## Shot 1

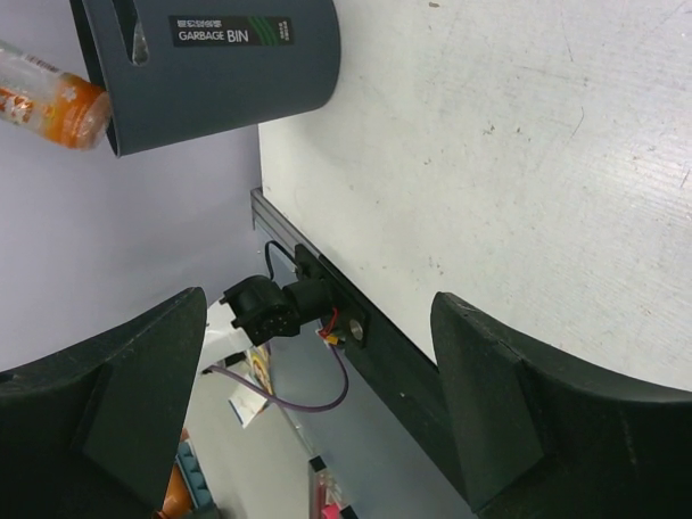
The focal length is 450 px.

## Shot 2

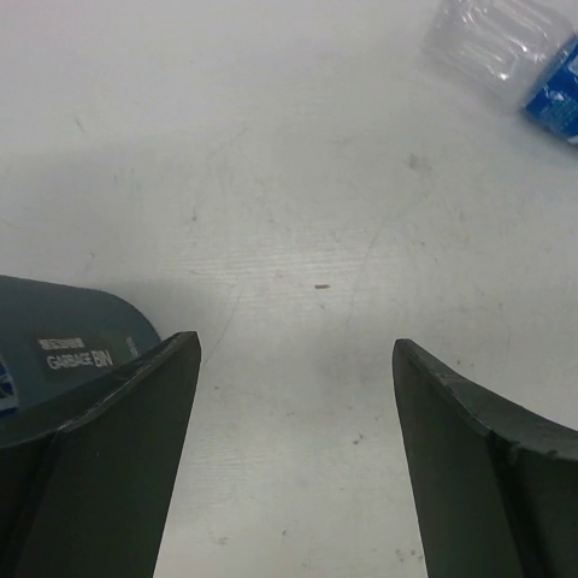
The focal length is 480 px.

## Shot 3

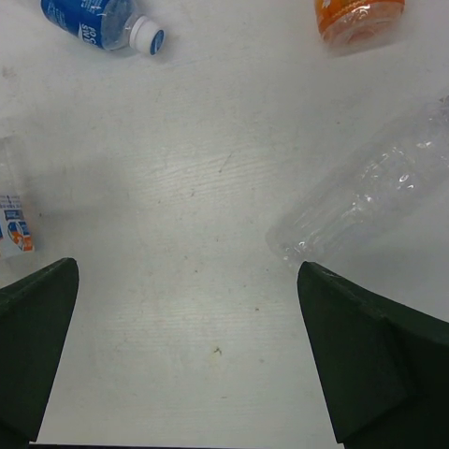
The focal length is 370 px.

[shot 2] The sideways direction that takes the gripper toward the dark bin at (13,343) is left.
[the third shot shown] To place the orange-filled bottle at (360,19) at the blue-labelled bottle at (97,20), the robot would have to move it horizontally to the left in the image.
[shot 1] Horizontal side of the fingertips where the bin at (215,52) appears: left
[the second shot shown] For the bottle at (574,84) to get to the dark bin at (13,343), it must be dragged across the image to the left.
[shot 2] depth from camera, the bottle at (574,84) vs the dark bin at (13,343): farther
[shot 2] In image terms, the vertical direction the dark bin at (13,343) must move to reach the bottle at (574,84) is up.
